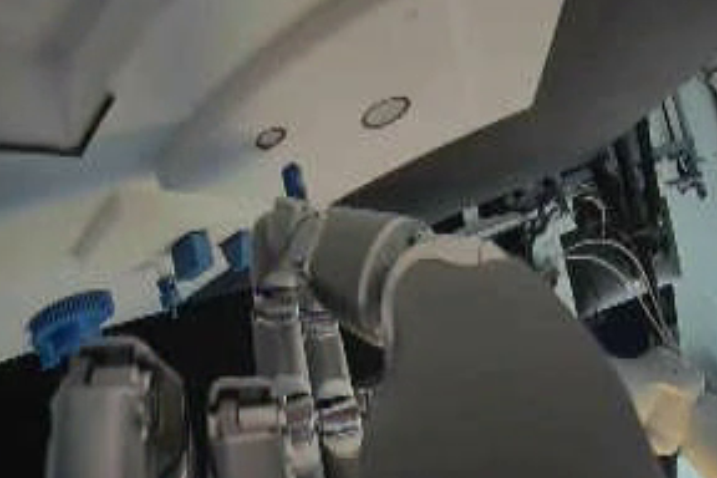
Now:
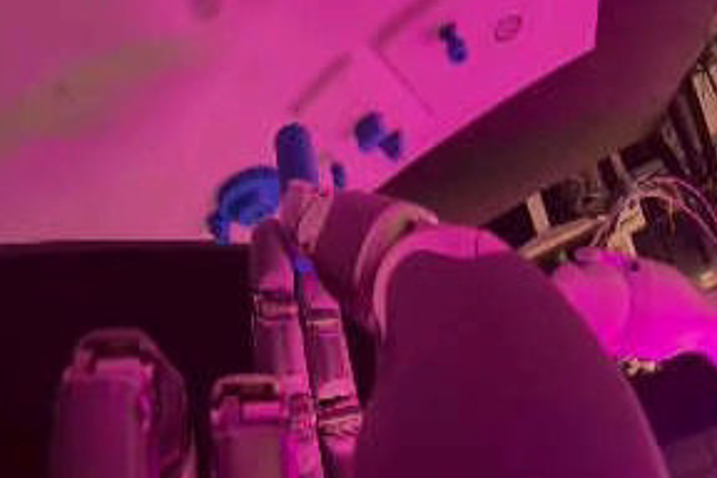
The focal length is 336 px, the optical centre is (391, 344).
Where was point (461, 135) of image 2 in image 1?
[347, 197]
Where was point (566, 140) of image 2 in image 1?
[492, 176]
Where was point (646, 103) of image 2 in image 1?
[591, 140]
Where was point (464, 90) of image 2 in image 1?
[336, 168]
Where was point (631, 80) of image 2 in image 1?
[578, 125]
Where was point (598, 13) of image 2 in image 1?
[549, 67]
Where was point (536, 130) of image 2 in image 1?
[453, 175]
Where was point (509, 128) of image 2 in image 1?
[414, 179]
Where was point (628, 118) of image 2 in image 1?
[569, 152]
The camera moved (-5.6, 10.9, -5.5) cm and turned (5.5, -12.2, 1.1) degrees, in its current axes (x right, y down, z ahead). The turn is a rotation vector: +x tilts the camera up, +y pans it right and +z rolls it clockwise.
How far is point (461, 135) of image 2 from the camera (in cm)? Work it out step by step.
In image 1: (347, 197)
Lens distortion: too large to triangulate
Depth ≈ 33.3 cm
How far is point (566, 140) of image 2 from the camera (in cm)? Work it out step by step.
In image 1: (492, 176)
Lens distortion: too large to triangulate
Depth ≈ 43.7 cm
